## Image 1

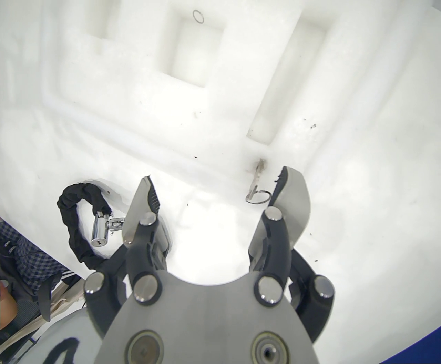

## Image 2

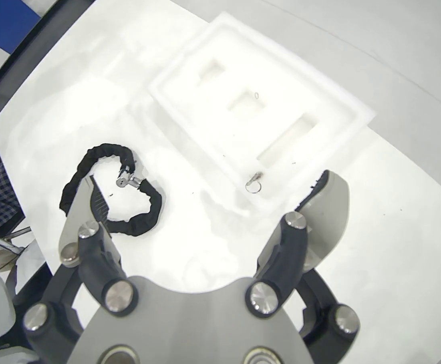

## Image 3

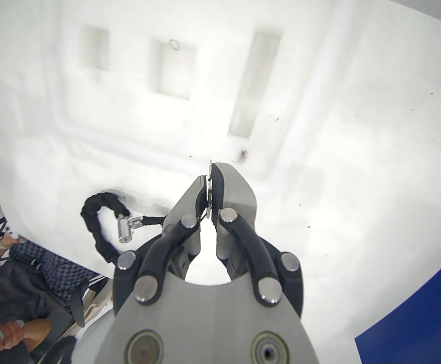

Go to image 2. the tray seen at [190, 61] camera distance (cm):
32.1
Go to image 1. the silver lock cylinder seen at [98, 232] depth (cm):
20.1
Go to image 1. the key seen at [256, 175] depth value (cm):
14.2
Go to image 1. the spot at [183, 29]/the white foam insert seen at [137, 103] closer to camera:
spot at [183, 29]
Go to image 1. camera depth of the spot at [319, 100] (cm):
11.0
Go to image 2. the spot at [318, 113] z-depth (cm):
27.5
